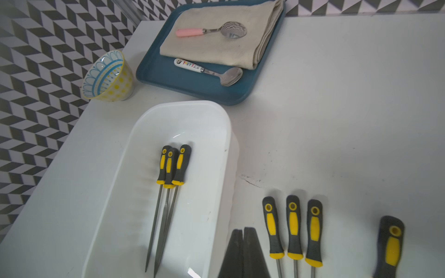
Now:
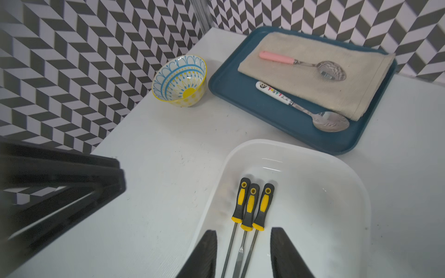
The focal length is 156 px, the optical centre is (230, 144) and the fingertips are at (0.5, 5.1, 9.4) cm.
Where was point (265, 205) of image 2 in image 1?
[181, 163]
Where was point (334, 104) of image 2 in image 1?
[232, 59]
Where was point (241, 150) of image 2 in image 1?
[148, 118]
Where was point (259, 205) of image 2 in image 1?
[176, 164]
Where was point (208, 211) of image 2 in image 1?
[117, 176]
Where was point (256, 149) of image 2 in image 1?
[162, 114]
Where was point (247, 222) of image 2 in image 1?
[168, 181]
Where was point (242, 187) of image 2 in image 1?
[163, 154]
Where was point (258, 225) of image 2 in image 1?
[177, 181]
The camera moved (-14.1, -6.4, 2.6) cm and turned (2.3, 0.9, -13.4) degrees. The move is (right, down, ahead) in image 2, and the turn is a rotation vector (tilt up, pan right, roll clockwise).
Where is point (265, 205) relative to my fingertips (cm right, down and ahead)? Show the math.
Match in image 1: (181, 163)
Lens distortion: small
With the camera's turn undone = (181, 163) rotated by (-2.3, -0.9, 13.4) degrees = (174, 157)
Shift in x = 174 − 265 = -91 px
Pixels from centre = 174 − 230 = -56 px
Depth = (focal length × move right − pixels from centre × move ahead) ÷ shift = (156 × (-14.1) − (-56) × 2.6) ÷ (-91) = (-2199.6 − (-145.6)) ÷ (-91) = -2054 ÷ (-91) = 22.6 cm
Right of the camera ≈ 5.0 cm
Down from the camera ≈ 8.2 cm
From the fingertips = (right, down, depth) − fingertips = (5.0, 8.2, 22.6) − (0.5, 5.1, 9.4) = (4.5, 3.1, 13.2) cm
Would closing now pinch that exact spot? no
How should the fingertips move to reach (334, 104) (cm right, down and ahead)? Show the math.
Match in image 1: (232, 59)
Lens distortion: small
With the camera's turn undone = (232, 59) rotated by (-2.3, -0.9, 13.4) degrees = (248, 69)
Shift in x = 248 − 334 = -86 px
Pixels from centre = 248 − 230 = 18 px
Depth = (focal length × move right − pixels from centre × move ahead) ÷ shift = (156 × (-14.1) − 18 × 2.6) ÷ (-86) = (-2199.6 − 46.8) ÷ (-86) = -2246.4 ÷ (-86) = 26.1 cm
Right of the camera ≈ 17.2 cm
Down from the camera ≈ -6.2 cm
From the fingertips = (right, down, depth) − fingertips = (17.2, -6.2, 26.1) − (0.5, 5.1, 9.4) = (16.7, -11.3, 16.7) cm
Would closing now pinch that exact spot? no
